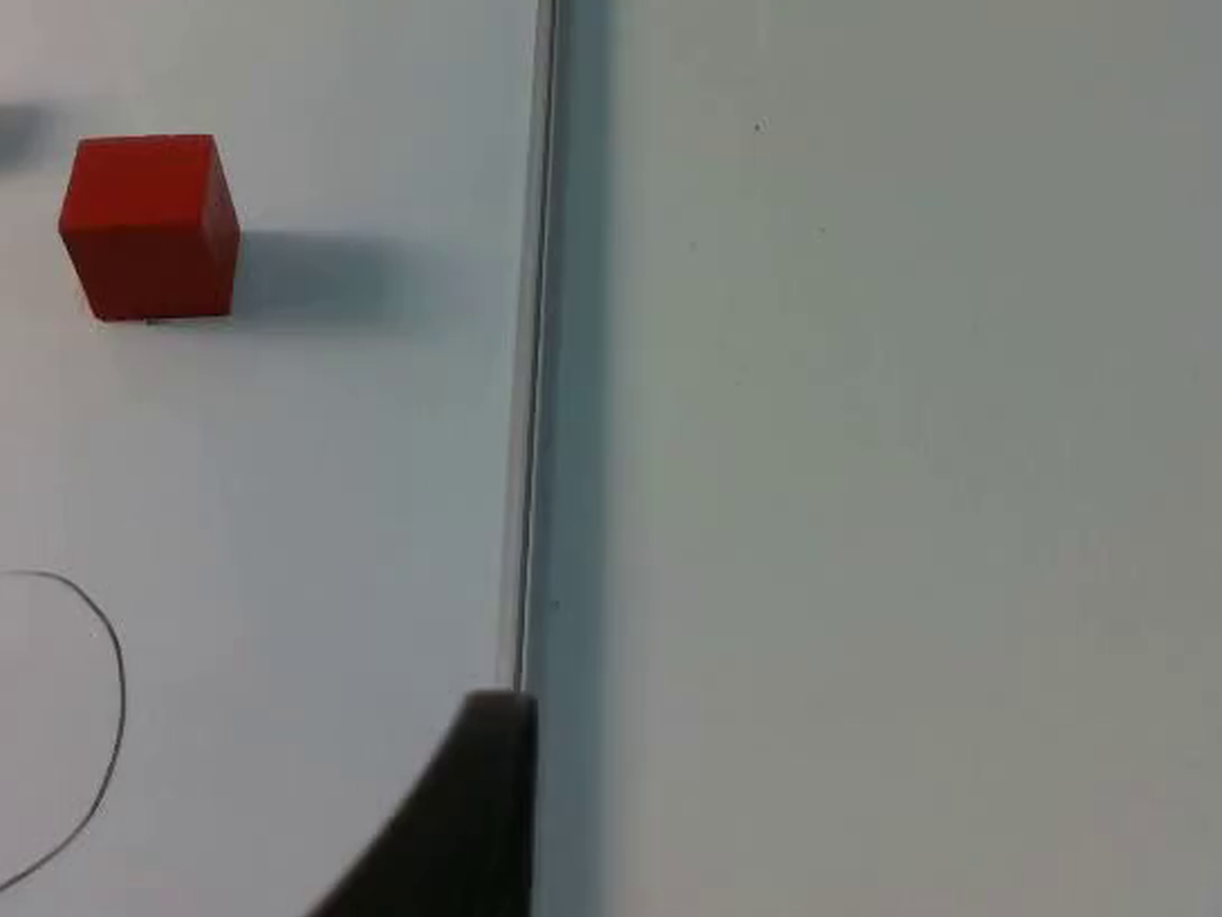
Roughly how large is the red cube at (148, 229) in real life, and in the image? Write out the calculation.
Actual size ≈ 6.7 cm
Edge pixels: (145, 137), (152, 316)
Apparent size = √((152 − 145)² + (316 − 137)²) = 179 px
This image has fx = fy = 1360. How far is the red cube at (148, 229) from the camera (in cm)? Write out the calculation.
Depth = focal length × actual size / apparent size = 1360 × 6.7 / 179 = 50.9 cm
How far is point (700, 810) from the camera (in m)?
0.401
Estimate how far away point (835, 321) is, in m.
0.530
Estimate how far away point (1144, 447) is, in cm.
48.5
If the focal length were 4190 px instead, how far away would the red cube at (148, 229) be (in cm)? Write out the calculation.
Depth = focal length × actual size / apparent size = 4190 × 6.7 / 179 = 156.8 cm
